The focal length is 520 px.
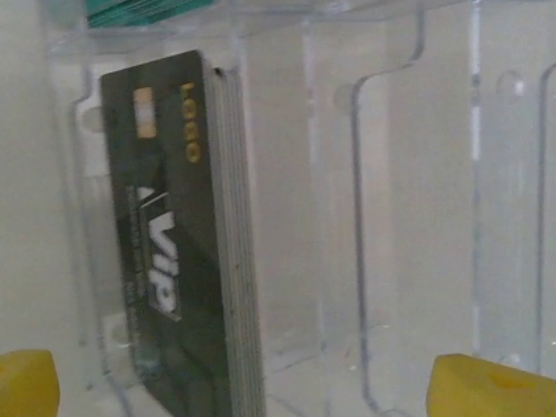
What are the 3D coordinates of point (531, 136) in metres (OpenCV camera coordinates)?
(0.100, -0.029, 0.213)

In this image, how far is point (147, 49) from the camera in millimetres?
137

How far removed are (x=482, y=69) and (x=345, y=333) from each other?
0.109m

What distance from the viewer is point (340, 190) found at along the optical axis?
17.5cm

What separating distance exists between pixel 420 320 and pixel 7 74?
0.530 feet

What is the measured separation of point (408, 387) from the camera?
20.2 centimetres

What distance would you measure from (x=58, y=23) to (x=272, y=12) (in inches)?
2.42

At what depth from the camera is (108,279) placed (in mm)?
144

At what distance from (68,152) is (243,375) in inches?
2.96

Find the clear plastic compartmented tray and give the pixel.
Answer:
(411, 207)

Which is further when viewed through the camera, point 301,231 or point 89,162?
point 301,231

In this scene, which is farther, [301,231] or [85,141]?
[301,231]

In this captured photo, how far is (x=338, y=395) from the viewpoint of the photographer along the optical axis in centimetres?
18.7

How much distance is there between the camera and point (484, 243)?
0.210 metres

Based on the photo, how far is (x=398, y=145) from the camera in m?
0.183

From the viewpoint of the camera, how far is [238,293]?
99 mm

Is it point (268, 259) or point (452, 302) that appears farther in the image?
point (452, 302)

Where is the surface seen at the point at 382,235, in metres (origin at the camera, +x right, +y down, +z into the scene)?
(0.036, 0.009, 0.186)
